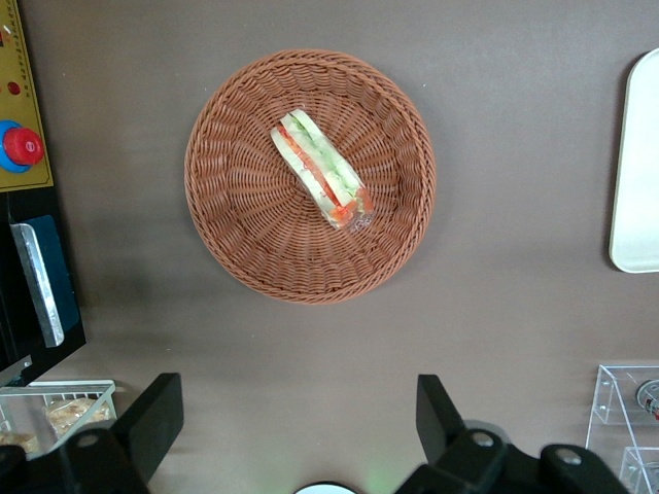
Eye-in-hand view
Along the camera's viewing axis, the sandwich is 41.1 centimetres out.
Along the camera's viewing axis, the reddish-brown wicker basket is 52.0 centimetres out.
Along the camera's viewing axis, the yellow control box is 45.3 centimetres out.
